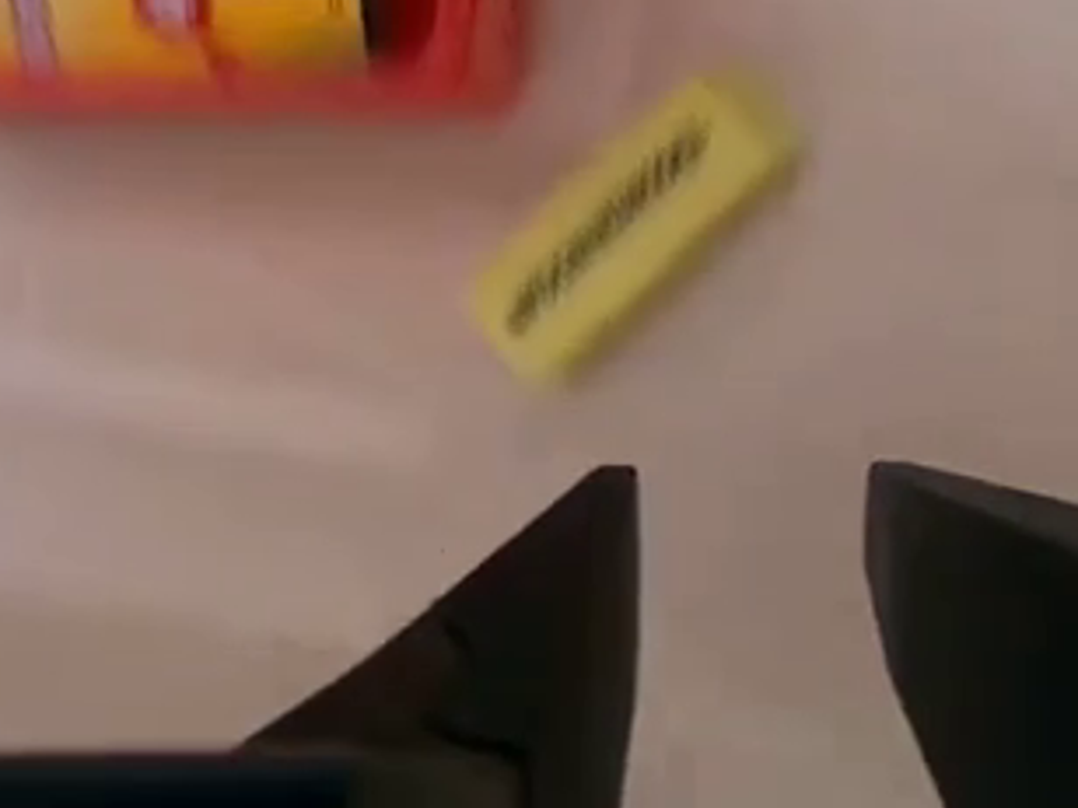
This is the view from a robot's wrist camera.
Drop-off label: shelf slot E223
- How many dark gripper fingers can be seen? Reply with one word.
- Two
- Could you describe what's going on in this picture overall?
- Two dark gripper fingers reach in from the bottom of the view over a pale, pinkish surface. A small block-like object with dark printing lies on the surface ahead of them, and part of a red container with yellow items inside shows at the top left. The picture is rather blurry.
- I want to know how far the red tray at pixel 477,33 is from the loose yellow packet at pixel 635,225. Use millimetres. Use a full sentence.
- The straight-line distance between the red tray at pixel 477,33 and the loose yellow packet at pixel 635,225 is 39 millimetres.
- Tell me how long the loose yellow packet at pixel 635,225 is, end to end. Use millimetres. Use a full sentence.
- The maximum extent of the loose yellow packet at pixel 635,225 is roughly 61 millimetres.
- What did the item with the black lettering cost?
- I can't tell its price from the photo.
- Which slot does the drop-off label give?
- Shelf slot E223
